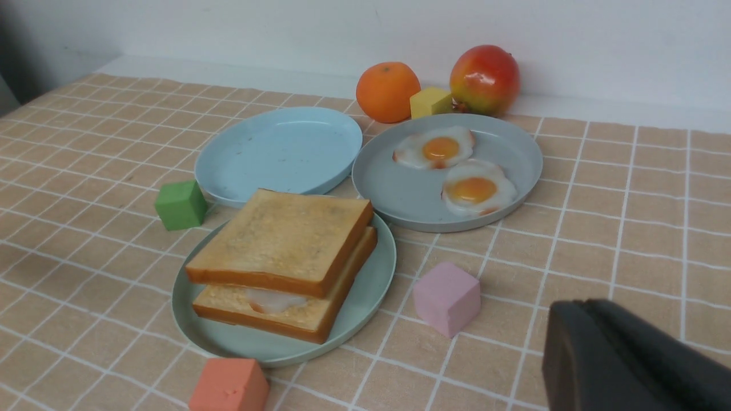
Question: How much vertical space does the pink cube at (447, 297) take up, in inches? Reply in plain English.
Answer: As it sits, the pink cube at (447, 297) is 1.4 inches tall.

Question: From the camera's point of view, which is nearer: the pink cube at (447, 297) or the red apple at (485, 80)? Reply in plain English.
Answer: For the pink cube at (447, 297) versus the red apple at (485, 80), closer to the camera is the pink cube.

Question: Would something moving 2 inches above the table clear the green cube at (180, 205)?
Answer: Yes

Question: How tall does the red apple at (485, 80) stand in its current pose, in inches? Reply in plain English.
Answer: In this pose, the height of the red apple at (485, 80) is 2.9 inches.

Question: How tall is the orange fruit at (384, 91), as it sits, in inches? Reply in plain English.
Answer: In this pose, the height of the orange fruit at (384, 91) is 2.2 inches.

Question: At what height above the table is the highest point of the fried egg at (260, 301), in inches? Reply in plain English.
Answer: Measured up from the table, the highest point of the fried egg at (260, 301) is at 1.0 inches.

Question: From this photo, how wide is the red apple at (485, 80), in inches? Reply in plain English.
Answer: The width across the red apple at (485, 80) works out to 3.0 inches.

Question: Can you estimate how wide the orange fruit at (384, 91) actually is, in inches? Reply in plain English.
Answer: To grasp the orange fruit at (384, 91), the gripper must open about 2.5 inches.

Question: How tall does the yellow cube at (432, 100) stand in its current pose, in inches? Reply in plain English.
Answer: As it sits, the yellow cube at (432, 100) is 1.4 inches tall.

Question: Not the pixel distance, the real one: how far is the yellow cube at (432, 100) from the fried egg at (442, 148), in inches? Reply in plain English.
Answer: The real-world distance between the yellow cube at (432, 100) and the fried egg at (442, 148) is approximately 2.6 inches.

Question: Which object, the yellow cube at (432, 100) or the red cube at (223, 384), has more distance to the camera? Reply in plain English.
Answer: Of the pair the yellow cube at (432, 100) and the red cube at (223, 384), the one farther out is the yellow cube.

